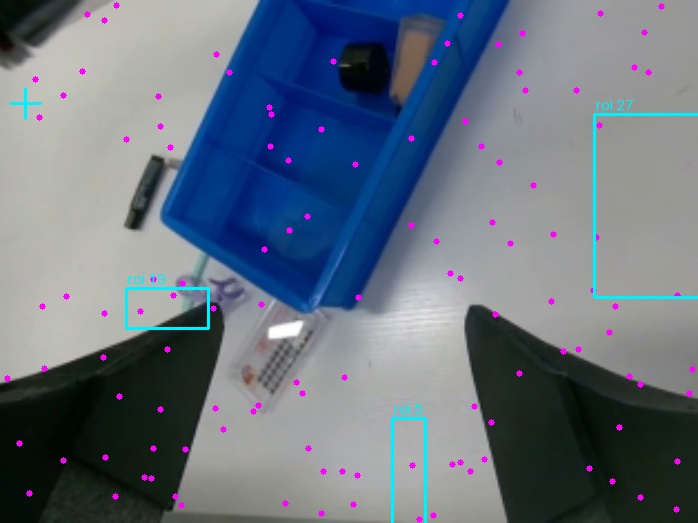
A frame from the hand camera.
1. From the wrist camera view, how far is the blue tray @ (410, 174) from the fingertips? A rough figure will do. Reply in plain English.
The Euclidean distance from the gripper fingertips to the blue tray @ (410, 174) is 0.26 metres.
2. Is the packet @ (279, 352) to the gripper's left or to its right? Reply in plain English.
Aligning the TCP with the packet @ (279, 352) requires a shift to the left.
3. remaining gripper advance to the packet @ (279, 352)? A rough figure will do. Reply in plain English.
Moving straight along its axis, the tool tip reaches the level of the packet @ (279, 352) after 0.12 metres.
